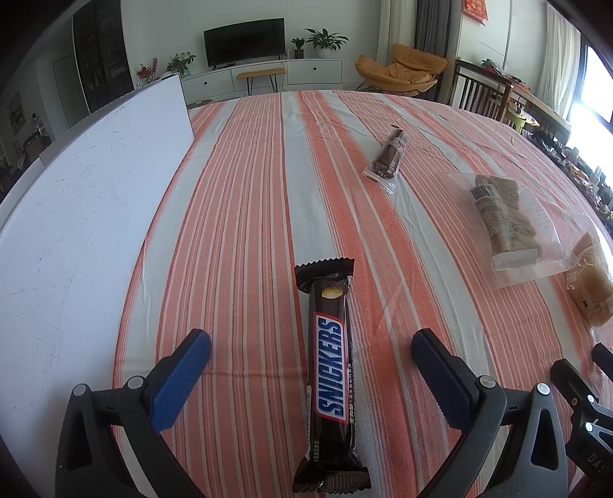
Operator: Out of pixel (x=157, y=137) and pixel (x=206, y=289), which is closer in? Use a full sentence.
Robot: Of pixel (x=157, y=137) and pixel (x=206, y=289), the lower depth value goes to pixel (x=206, y=289).
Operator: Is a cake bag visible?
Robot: Yes.
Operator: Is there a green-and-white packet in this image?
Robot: No.
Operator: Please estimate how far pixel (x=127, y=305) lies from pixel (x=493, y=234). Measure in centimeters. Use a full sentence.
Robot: Taking depth into account, pixel (x=127, y=305) and pixel (x=493, y=234) are 26.8cm apart.
